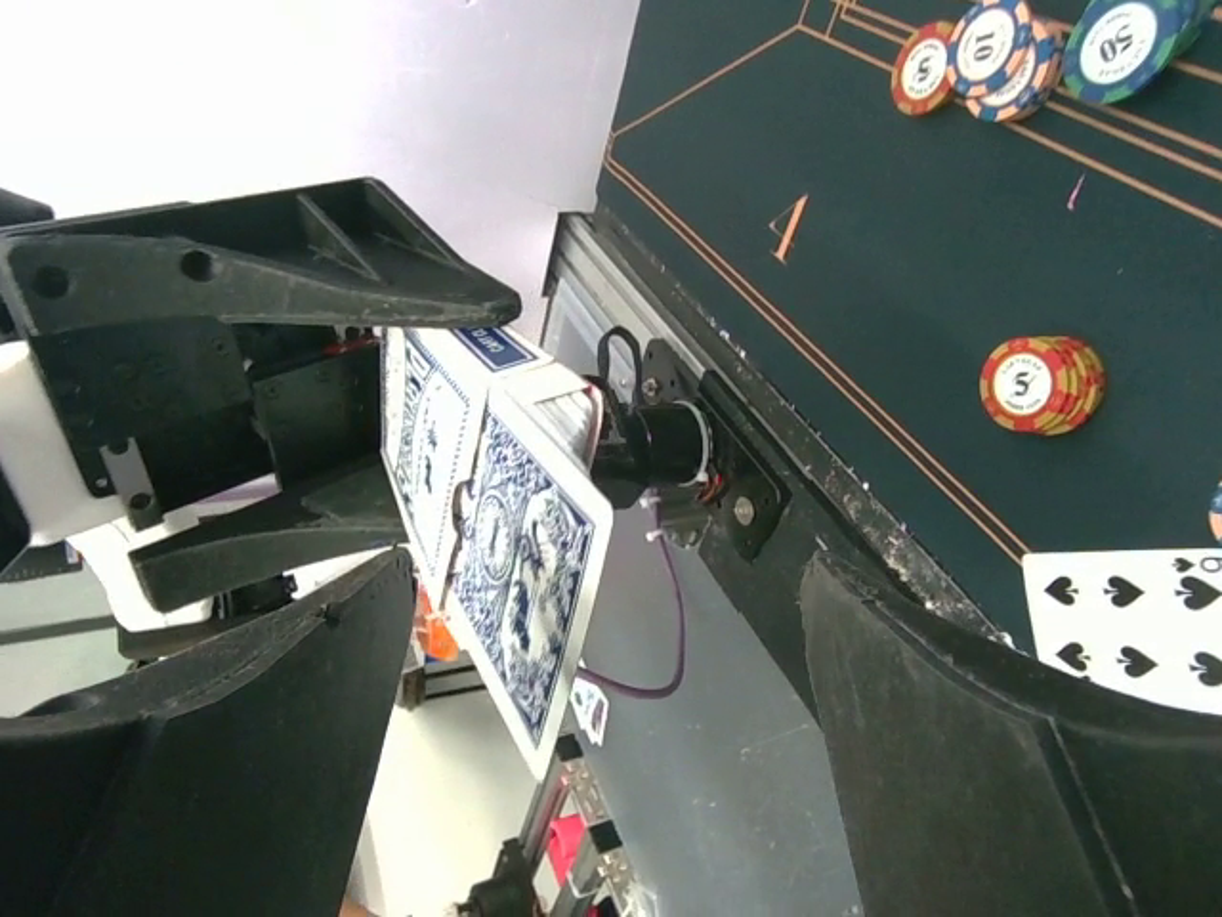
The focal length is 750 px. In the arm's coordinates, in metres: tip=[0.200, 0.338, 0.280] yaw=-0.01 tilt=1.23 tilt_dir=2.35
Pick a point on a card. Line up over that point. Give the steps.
Card: at (1121, 619)
Going straight down, the gripper lands at: (604, 565)
Offset right in the picture ≈ -0.040 m (as if seen from straight overhead; perspective puts the point's pixel right of the landing spot)
Offset up in the picture ≈ -0.066 m
Picture right, in the arm's axes = (cos(yaw), sin(yaw)) = (cos(-0.01), sin(-0.01)) = (1.000, -0.010)
Picture up, in the arm's axes = (-sin(yaw), cos(yaw)) = (0.010, 1.000)
Move = offset right × picture right + offset up × picture up = -0.040 × (1.000, -0.010) + (-0.066) × (0.010, 1.000) = (-0.041, -0.066) m
Goal = tip + move = (0.200, 0.338) + (-0.041, -0.066) = (0.159, 0.272) m
Length of the move = √((-0.041)² + (-0.066)²) = 0.078 m
Lined up before moving (within 0.02 m)? 0.078 ≥ 0.02, so no
